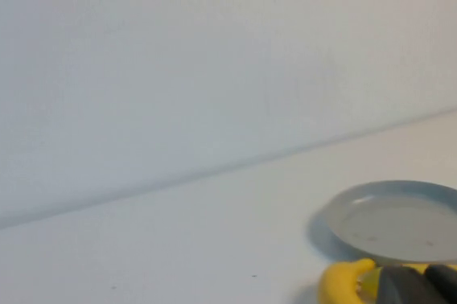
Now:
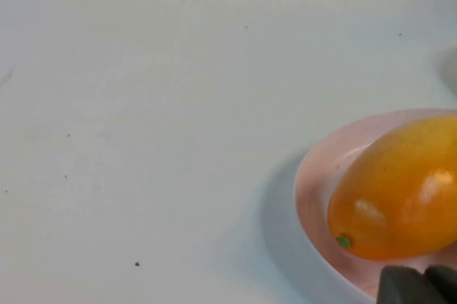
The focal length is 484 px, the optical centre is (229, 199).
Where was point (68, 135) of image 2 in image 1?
out of view
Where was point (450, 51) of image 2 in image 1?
[292, 289]
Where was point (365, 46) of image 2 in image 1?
[219, 294]
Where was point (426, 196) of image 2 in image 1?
out of view
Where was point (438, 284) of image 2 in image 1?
on the gripper
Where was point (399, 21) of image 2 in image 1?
[245, 258]
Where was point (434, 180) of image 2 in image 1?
out of view
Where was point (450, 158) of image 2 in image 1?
out of view
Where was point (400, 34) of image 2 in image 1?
[248, 275]
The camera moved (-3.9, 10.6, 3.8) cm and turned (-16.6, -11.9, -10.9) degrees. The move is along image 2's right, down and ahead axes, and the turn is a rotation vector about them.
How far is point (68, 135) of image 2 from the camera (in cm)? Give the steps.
In image 1: out of view, so can't triangulate
Estimated depth ≈ 39.5 cm
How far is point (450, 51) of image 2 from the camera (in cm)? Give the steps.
In image 1: (292, 289)
Lens distortion: small
Without the rotation = (292, 289) rotated by (16.6, 11.9, 10.9) degrees = (391, 169)
Disparity in y = 169 - 51 = 118 px
Pixels from centre = 169 - 199 = -30 px
Depth = (focal length × move down - pixels from centre × move ahead) / disparity = (484 × 10.6 - (-30) × 3.8) / 118 = (5130.4 - (-114)) / 118 = 5244.4 / 118 = 44.4 cm
